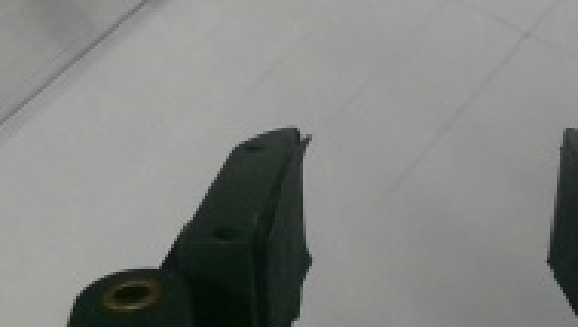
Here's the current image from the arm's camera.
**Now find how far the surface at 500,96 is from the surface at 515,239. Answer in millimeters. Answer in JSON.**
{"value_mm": 47}

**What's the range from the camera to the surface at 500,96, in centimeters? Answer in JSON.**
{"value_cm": 19.2}

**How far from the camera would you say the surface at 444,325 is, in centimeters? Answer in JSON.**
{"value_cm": 16.2}

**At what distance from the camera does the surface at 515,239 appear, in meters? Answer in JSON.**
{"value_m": 0.168}

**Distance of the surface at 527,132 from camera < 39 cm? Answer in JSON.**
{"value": true}

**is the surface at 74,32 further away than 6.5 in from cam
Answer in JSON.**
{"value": true}

